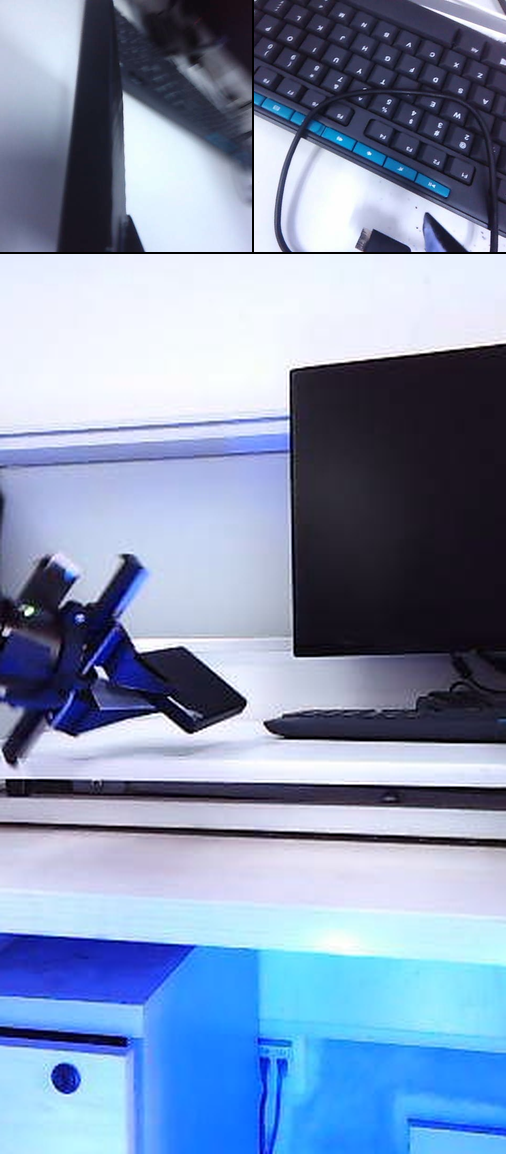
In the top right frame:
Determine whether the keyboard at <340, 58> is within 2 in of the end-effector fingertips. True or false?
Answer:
false
